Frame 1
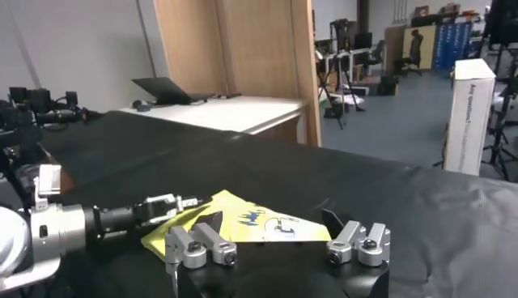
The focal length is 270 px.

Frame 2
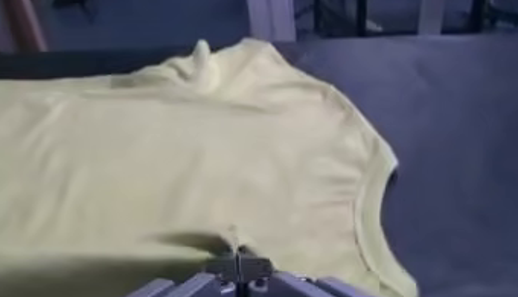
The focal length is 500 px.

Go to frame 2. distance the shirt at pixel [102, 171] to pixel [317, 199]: 19 cm.
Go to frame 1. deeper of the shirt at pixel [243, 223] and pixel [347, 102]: Pixel [347, 102].
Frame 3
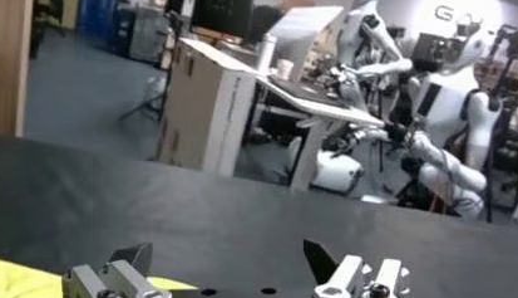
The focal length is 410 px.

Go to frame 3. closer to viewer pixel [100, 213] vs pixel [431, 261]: Pixel [100, 213].
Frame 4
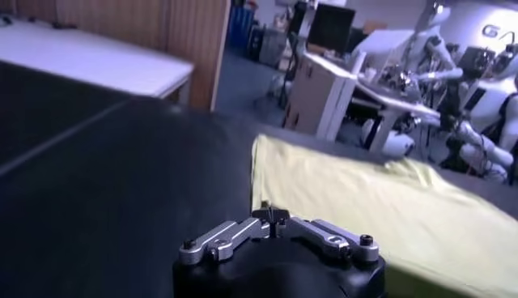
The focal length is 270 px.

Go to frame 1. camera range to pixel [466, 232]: 39 cm.
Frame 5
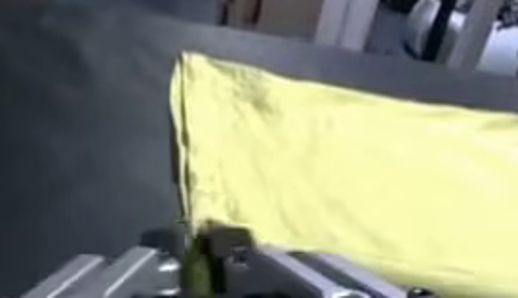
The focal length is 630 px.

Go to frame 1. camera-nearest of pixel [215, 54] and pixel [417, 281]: Pixel [417, 281].
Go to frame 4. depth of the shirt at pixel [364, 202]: 48 cm.
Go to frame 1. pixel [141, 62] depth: 362 cm.
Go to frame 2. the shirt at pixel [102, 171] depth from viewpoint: 43 cm.
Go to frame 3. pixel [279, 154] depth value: 370 cm.
